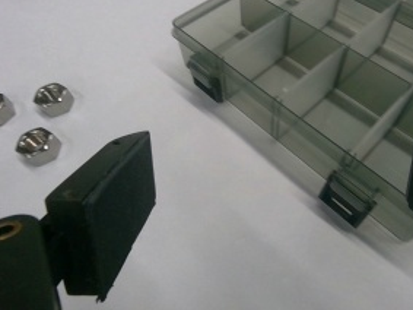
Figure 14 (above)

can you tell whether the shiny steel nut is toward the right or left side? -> Left.
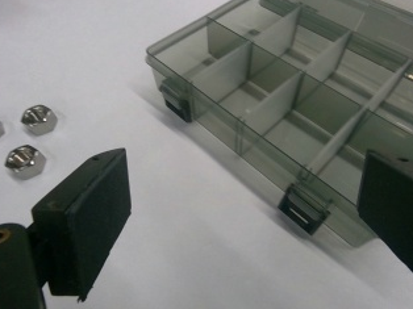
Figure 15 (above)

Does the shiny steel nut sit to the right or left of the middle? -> Left.
